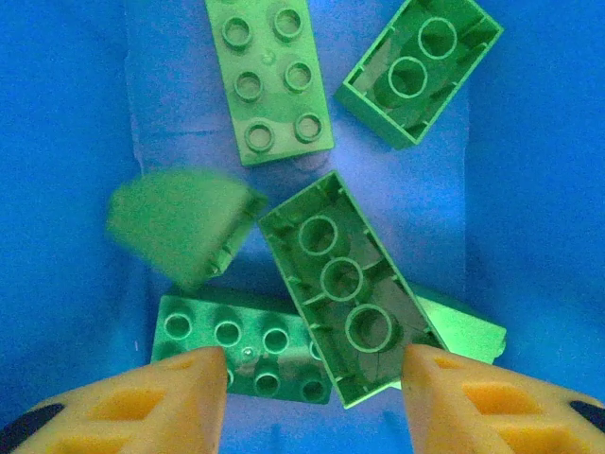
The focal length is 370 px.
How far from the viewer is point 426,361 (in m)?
0.08

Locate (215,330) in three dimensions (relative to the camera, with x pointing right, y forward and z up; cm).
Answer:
(-3.0, 12.1, -3.4)

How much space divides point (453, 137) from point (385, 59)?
0.04m

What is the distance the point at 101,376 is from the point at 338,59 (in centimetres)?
12.9

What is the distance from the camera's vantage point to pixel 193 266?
11.1cm

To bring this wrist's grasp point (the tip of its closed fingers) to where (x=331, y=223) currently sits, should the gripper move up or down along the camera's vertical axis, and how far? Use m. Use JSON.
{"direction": "up", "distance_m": 0.036}

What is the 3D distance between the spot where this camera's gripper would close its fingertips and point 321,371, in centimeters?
4.1

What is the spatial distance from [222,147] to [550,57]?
0.354 feet

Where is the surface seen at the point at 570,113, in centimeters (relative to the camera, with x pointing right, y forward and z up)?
(7.2, 10.0, 3.1)

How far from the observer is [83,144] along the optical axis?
0.321 feet

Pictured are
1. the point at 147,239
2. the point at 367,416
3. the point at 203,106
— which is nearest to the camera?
the point at 147,239

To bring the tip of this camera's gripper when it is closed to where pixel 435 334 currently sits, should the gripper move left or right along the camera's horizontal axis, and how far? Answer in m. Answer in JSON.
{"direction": "right", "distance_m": 0.033}

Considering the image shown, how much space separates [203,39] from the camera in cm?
13.2

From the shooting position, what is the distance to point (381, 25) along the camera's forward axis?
0.451 feet

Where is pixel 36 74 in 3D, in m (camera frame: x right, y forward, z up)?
(-0.059, 0.080, 0.034)

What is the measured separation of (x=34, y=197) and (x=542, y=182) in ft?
0.44

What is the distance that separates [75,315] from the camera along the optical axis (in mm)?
89

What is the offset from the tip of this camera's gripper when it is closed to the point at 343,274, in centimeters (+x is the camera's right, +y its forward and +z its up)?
(1.0, 2.6, 2.0)

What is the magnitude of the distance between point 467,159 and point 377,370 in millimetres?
89

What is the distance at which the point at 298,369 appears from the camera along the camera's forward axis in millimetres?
130

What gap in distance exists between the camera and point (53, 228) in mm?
83

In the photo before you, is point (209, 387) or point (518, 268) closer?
point (209, 387)

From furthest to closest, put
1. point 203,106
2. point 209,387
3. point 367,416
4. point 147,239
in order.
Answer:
1. point 367,416
2. point 203,106
3. point 147,239
4. point 209,387

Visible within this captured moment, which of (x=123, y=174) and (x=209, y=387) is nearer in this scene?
(x=209, y=387)

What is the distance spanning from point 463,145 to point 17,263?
0.477 feet

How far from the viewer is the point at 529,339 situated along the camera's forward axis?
119mm
